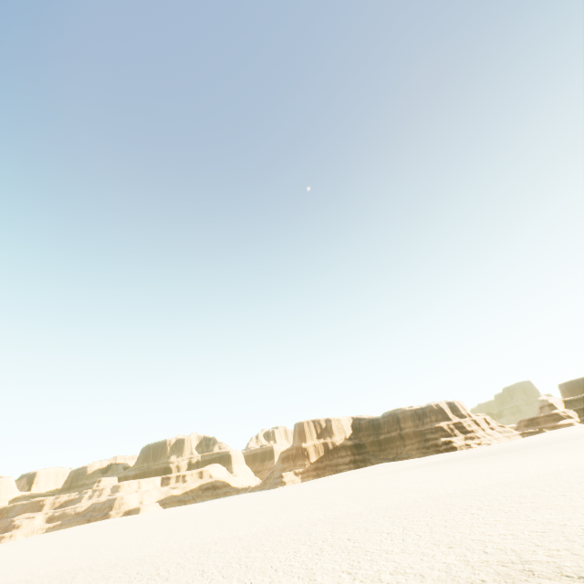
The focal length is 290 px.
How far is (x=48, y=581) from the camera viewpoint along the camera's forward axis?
8117 mm

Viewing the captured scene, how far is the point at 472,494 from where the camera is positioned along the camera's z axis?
844 centimetres

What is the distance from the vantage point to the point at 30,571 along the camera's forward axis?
11.1 metres

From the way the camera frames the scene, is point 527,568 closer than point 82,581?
Yes

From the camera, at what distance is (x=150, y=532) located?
60.1 feet

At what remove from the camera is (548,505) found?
5.44 meters

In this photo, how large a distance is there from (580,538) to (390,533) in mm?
3236

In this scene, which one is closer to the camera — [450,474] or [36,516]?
[450,474]

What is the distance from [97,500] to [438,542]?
315ft

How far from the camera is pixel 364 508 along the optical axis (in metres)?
9.86

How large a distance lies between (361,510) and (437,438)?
80853 millimetres

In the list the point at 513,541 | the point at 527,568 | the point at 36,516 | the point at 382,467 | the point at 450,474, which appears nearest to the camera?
the point at 527,568

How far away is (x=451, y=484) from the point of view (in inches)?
455

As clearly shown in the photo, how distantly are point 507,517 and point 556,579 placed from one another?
10.1 ft

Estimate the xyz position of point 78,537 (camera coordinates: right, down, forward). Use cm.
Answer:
(-2346, 2698, 3216)

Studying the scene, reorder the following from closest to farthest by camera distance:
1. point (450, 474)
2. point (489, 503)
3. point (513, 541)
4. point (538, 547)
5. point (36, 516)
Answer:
point (538, 547) < point (513, 541) < point (489, 503) < point (450, 474) < point (36, 516)

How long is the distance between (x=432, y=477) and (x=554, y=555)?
1607 centimetres

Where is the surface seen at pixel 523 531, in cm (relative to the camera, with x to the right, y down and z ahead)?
(341, 353, 430)

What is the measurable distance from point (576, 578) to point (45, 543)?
166 feet

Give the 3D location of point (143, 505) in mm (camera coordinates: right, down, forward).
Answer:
(-33833, 48615, 66625)

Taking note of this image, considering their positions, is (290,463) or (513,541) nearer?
(513,541)

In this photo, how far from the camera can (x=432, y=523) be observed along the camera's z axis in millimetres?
5922

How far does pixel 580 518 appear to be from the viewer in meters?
4.35
